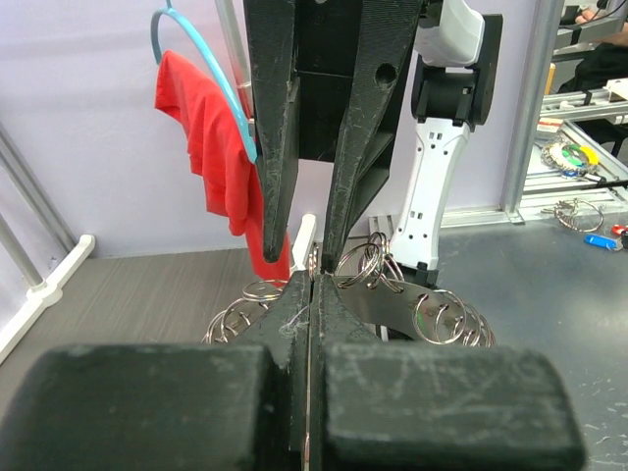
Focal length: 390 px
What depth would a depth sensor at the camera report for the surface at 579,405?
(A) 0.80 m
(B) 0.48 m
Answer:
B
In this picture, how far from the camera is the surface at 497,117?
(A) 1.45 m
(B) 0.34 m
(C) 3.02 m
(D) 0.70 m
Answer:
D
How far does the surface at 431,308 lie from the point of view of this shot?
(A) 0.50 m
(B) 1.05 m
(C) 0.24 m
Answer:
A
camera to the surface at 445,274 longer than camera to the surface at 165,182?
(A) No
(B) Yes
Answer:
A
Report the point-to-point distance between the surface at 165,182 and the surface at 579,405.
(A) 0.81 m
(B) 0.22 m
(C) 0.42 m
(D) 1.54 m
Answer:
A
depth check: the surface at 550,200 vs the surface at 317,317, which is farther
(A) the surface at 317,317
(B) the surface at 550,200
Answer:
B
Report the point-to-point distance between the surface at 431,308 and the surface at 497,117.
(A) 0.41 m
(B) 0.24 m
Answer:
A
